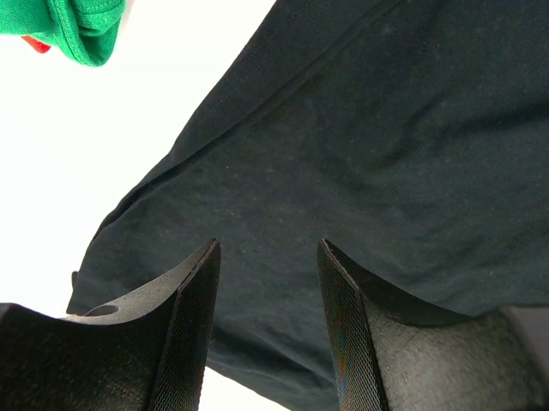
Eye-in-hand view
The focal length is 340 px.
How far from the camera would you say the green cloth near [81, 26] is (cm)? Answer: 15.0 cm
Would you say the black cloth near [360, 145] or the spot at [334, 19] is farther from the camera? Answer: The black cloth near [360, 145]
Can you tell how far the spot at [379, 321] is from the camera (cm)? Answer: 6.8 cm
Between the spot at [381, 187] and the black cloth near [360, 145], how far is it (cm)? Answer: 3.1 cm
How far would I have to move to get from the green cloth near [81, 26] to the spot at [189, 196] in a straight line (cm)? Answer: 10.9 cm
What's the camera's distance to the spot at [36, 142] (cm)? Answer: 21.0 cm
